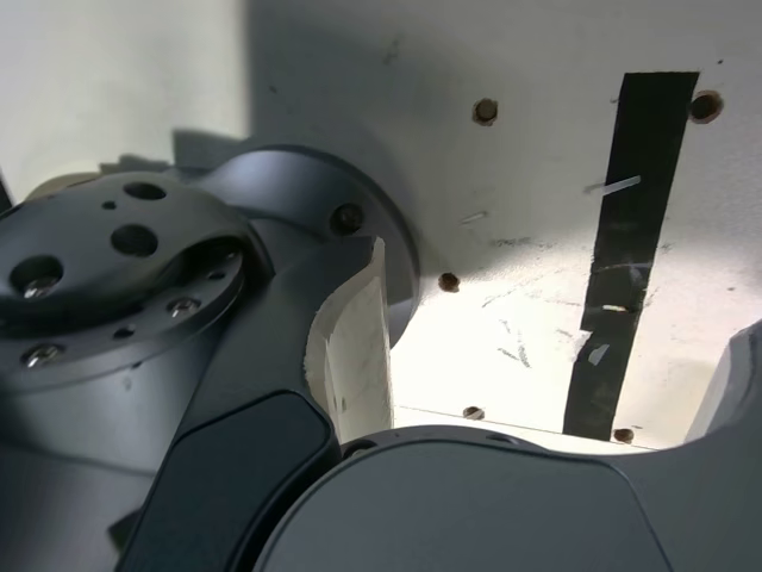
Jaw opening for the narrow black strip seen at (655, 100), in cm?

approximately 2.0 centimetres

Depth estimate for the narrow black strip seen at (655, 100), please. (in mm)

approximately 141 millimetres

